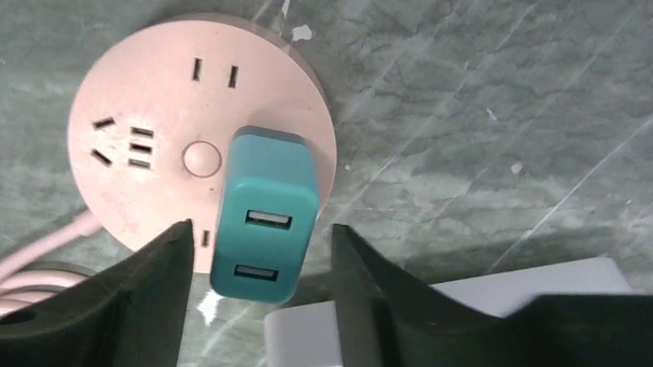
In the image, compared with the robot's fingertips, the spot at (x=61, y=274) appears lower.
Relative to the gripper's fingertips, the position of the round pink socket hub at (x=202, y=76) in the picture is higher.
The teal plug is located 2.7 cm from the end effector's fingertips.
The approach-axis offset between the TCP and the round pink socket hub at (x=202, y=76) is 4.7 cm.
